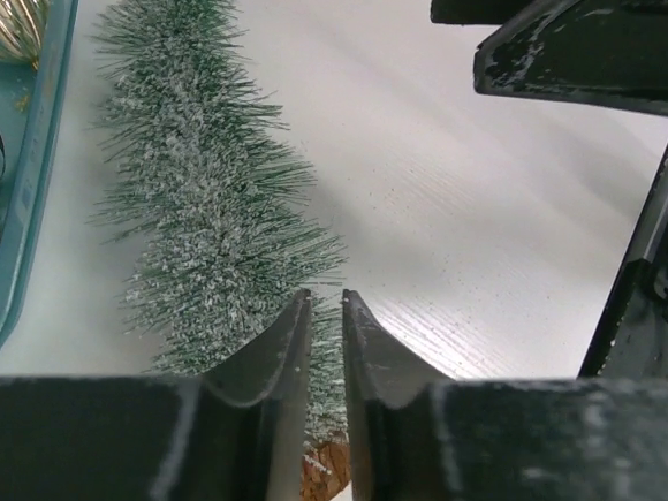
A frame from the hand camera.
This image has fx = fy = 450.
[request] distance from pixel 650,10 to pixel 591,344 in centimeters? Digits only.
[reply] 36.3
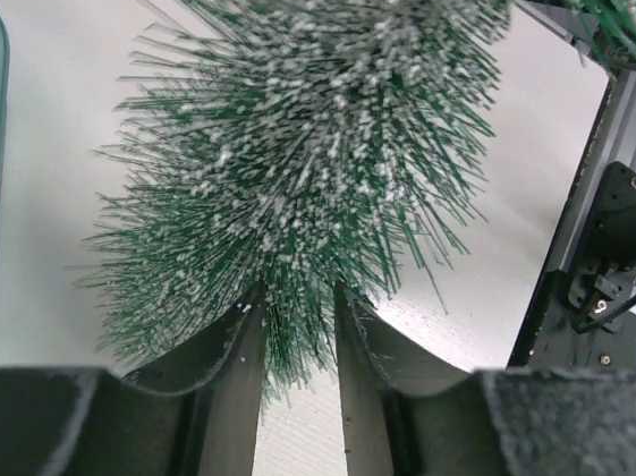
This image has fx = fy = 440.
[request] distance from pixel 1,305 to pixel 554,202 in centimeters? Digits only.
[reply] 54.4
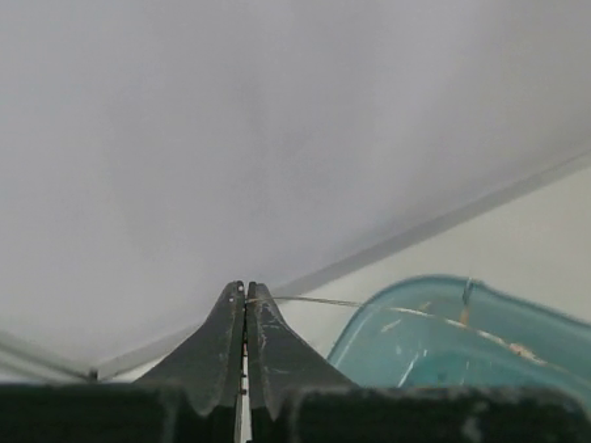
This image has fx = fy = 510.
[request] distance from pixel 85,214 to pixel 361,182 in centimeters? Digits only.
[reply] 25.4
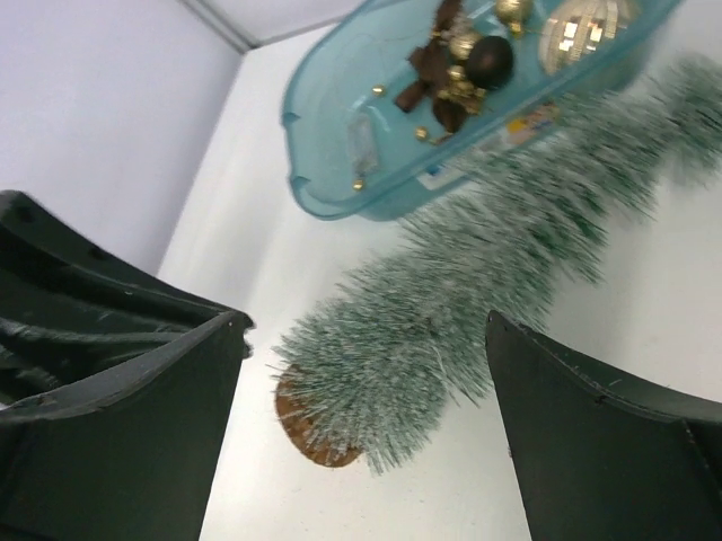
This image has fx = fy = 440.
[request] distance from pixel 2,248 to pixel 589,362 in centimeters? Digits only.
[reply] 22.1
